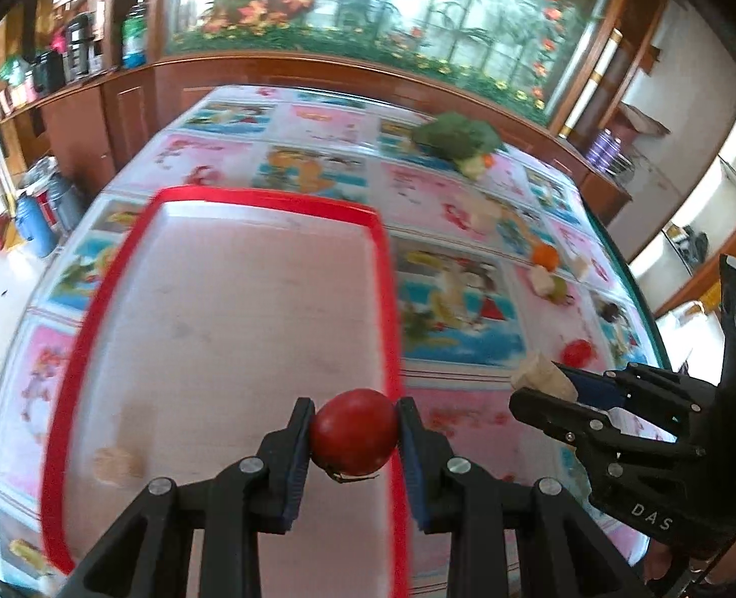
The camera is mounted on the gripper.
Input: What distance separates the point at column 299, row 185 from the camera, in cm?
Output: I'd estimate 30.3 centimeters.
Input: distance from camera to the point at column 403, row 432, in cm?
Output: 9.7 centimeters from the camera.
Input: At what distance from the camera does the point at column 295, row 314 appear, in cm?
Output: Roughly 20.9 centimeters.
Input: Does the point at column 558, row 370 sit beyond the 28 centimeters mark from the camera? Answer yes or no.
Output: No
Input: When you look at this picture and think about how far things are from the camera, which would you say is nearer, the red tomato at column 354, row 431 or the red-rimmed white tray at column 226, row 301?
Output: The red tomato is in front.
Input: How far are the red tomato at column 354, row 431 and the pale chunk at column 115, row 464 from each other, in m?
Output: 0.132 meters or so.
